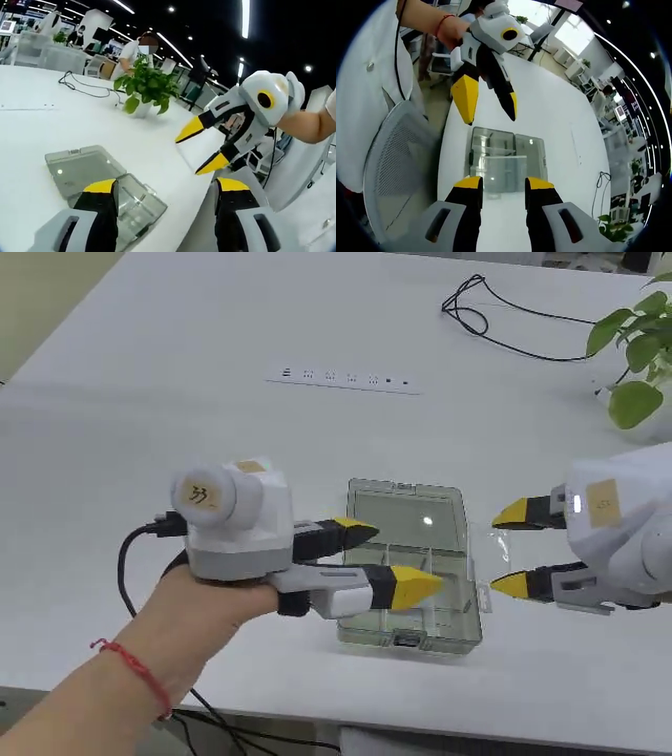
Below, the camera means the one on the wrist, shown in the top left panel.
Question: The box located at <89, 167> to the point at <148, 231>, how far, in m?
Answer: About 0.185 metres.

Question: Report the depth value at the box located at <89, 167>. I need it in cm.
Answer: About 24.8 centimetres.

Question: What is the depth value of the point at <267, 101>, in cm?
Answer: About 13.3 centimetres.

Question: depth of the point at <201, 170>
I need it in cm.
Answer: About 17.6 centimetres.

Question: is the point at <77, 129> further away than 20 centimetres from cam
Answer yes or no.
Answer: Yes.

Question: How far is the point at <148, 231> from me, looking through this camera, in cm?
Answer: About 20.6 centimetres.

